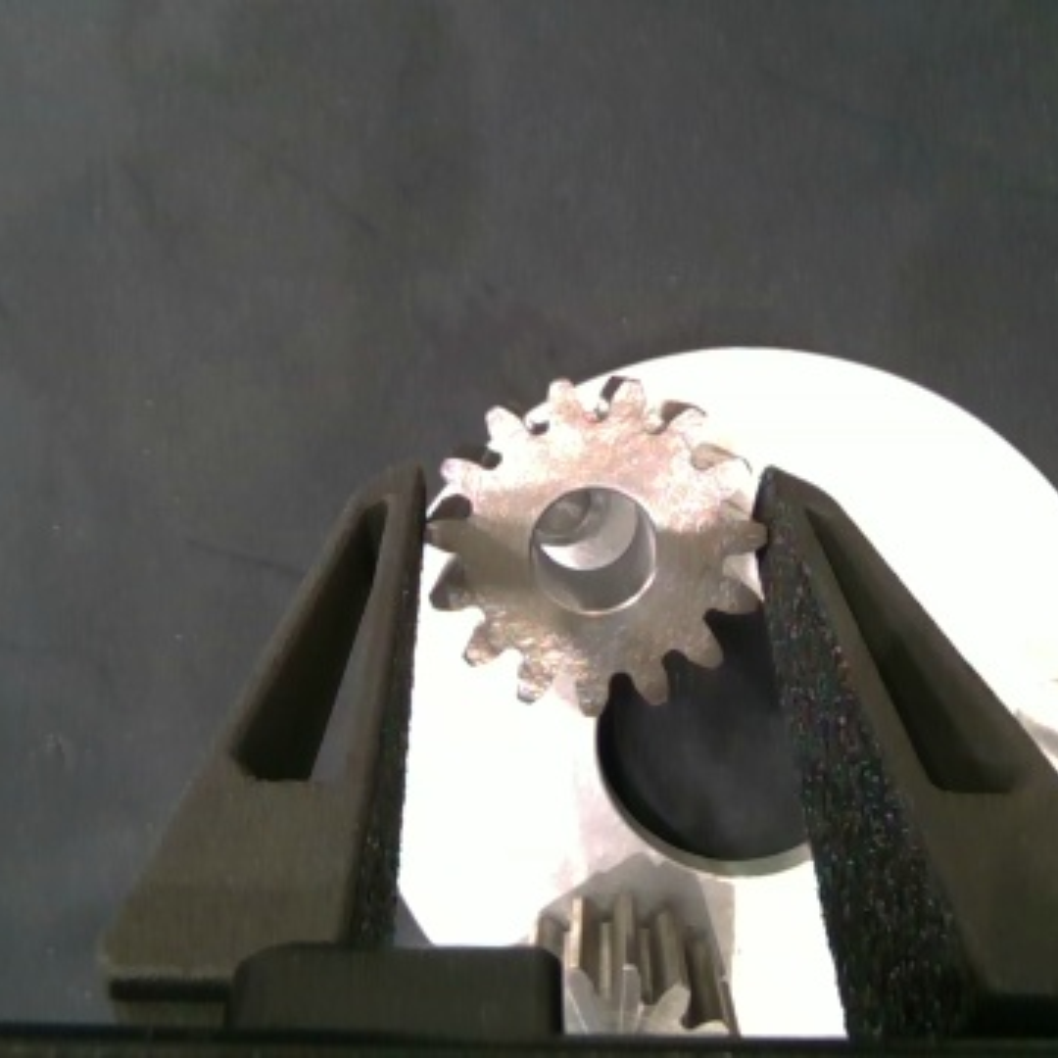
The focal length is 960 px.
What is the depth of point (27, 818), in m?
0.19
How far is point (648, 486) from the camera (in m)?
0.11
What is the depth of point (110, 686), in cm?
18.7
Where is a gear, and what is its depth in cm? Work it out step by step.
Location: (615, 486)
Opposite edges: (442, 546), (756, 546)
Apparent span = 756 - 442 = 314 px
True span ≈ 3.7 cm
Depth = focal length · true span / apparent span = 960 · 3.7 / 314 = 11.3 cm
